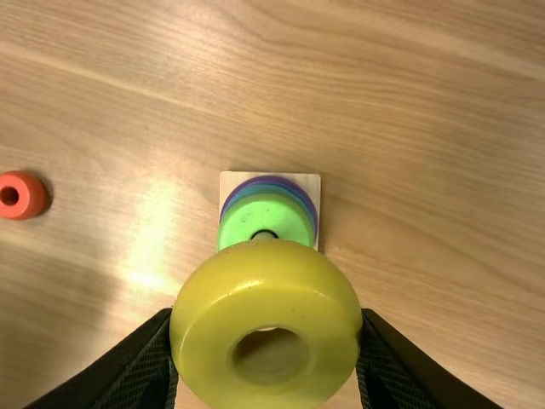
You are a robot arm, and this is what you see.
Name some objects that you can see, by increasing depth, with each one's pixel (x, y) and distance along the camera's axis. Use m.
green ring: [278, 213], 0.201 m
blue ring: [273, 187], 0.228 m
purple ring: [304, 196], 0.248 m
red ring: [22, 195], 0.279 m

